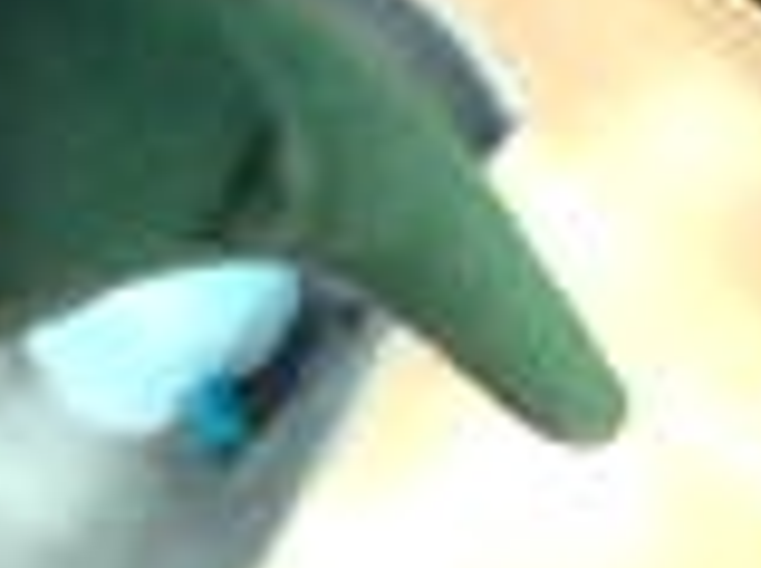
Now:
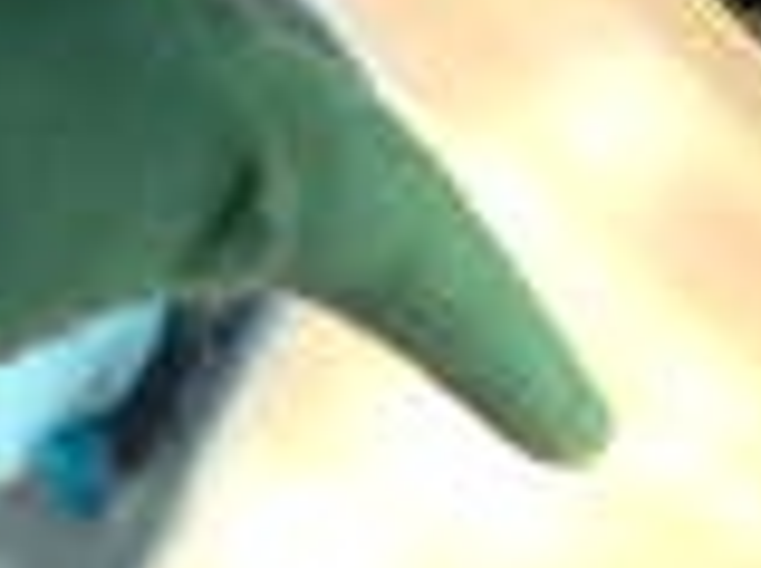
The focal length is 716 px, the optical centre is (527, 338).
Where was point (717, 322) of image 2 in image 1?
out of view
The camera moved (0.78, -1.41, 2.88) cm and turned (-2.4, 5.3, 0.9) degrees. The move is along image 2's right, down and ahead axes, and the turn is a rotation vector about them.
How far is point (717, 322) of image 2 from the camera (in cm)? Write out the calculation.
Match in image 1: out of view, so can't triangulate
Depth by eye ≈ 41.2 cm
